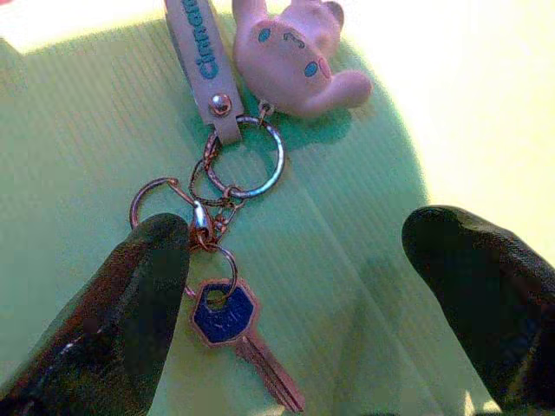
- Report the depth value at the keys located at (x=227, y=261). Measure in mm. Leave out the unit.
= 109
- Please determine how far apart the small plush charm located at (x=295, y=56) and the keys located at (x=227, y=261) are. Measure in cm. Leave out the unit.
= 6.3
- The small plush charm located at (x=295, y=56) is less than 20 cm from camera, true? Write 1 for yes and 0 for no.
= 1
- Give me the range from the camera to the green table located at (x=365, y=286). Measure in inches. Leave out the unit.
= 4.4
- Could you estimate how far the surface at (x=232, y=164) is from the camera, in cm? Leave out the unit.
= 11.5
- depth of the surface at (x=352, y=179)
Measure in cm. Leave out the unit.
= 11.8
